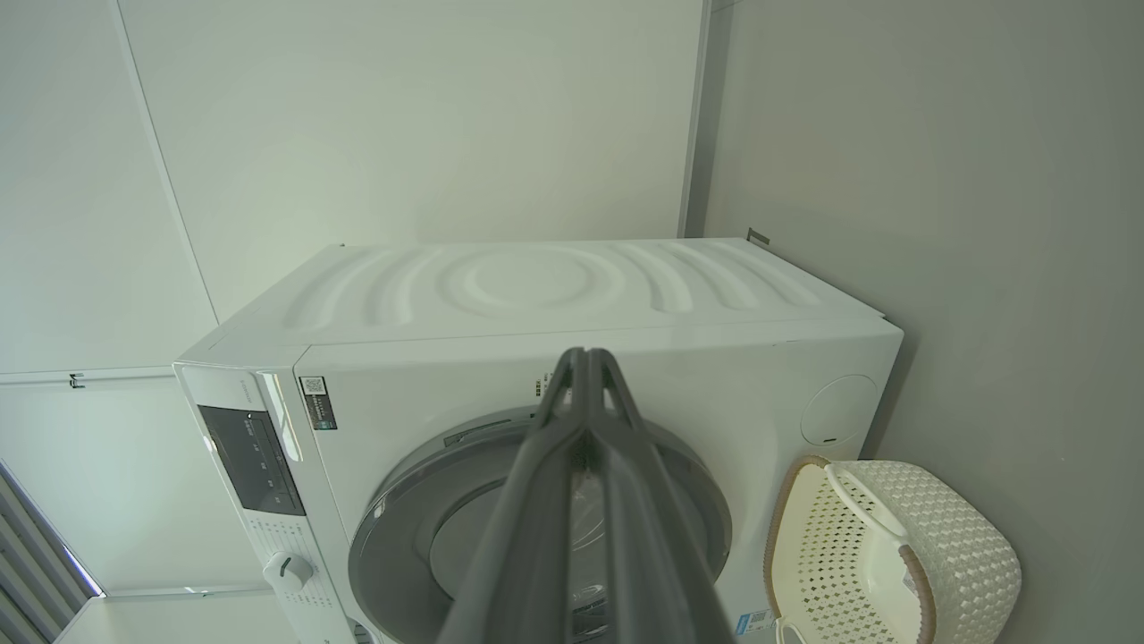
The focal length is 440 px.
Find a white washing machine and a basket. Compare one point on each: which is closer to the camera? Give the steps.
White washing machine: pixel (367, 381), depth ≈ 43.4 cm
Basket: pixel (931, 564), depth ≈ 38.6 cm
Compare the depths: 38.6 < 43.4
Closer to the camera: basket
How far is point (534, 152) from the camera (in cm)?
91.9
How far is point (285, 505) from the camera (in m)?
0.489
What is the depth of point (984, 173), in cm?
43.2
